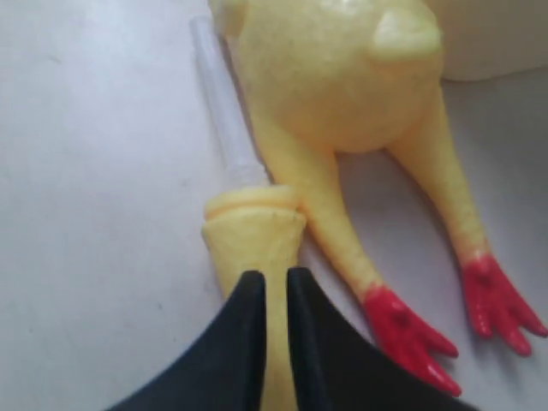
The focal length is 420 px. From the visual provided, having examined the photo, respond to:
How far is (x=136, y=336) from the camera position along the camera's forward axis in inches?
6.60

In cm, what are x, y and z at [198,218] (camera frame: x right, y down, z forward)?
(-3.3, 1.4, 18.7)

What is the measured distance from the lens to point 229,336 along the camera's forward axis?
0.273 ft

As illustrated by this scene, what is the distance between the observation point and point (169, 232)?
18.4 centimetres

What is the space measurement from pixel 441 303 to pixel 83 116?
0.607 feet

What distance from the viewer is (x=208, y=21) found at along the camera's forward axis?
0.727 ft

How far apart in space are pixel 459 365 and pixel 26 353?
0.578 ft

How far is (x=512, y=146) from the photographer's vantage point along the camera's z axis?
0.738ft

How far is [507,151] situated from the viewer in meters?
0.22

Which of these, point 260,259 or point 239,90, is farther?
point 239,90

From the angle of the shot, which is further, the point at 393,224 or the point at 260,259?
the point at 393,224

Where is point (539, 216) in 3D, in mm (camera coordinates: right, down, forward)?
(134, 14, 213)

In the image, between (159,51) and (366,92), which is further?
(159,51)

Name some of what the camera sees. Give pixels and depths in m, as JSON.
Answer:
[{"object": "thin white tube", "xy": [224, 111], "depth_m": 0.202}]

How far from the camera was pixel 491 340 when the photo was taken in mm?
190

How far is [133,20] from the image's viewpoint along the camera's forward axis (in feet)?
0.73

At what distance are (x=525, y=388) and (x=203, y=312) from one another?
14.5 cm

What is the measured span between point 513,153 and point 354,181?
90 mm
